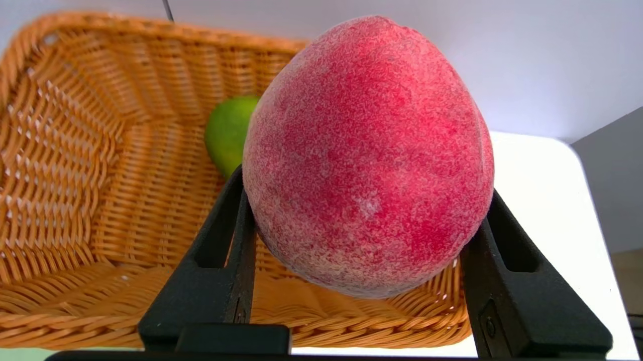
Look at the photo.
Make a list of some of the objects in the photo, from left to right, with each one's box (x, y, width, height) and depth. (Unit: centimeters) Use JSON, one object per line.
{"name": "brown wicker basket", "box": [0, 13, 470, 336], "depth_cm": 24.7}
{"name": "green fruit", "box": [204, 96, 55, 83], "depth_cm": 21.0}

